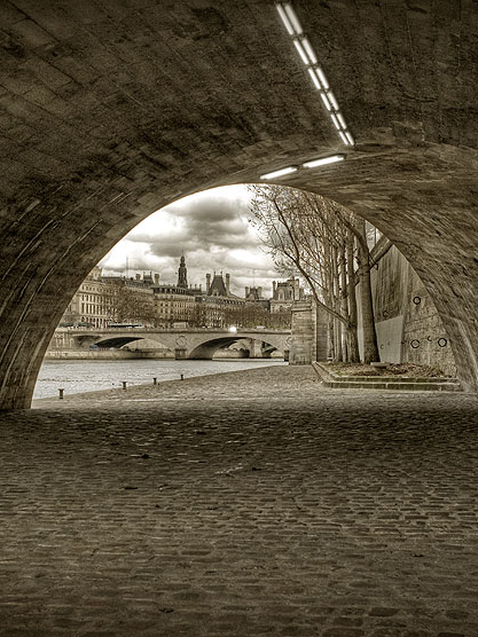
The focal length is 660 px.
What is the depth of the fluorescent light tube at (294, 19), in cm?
634.4
